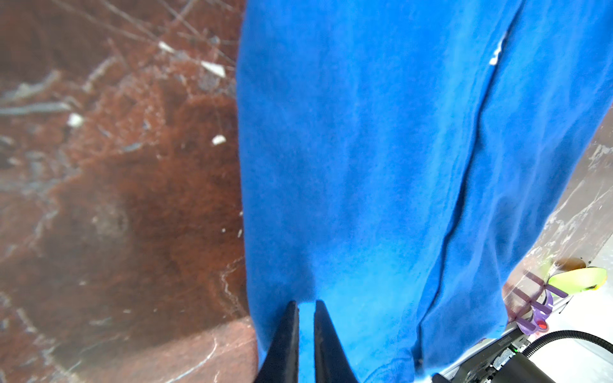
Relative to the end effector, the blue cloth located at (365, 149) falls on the right.
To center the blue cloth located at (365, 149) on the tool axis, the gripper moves 2.4 cm to the right and 6.4 cm up.
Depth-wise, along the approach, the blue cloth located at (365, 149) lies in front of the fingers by 1.8 cm.
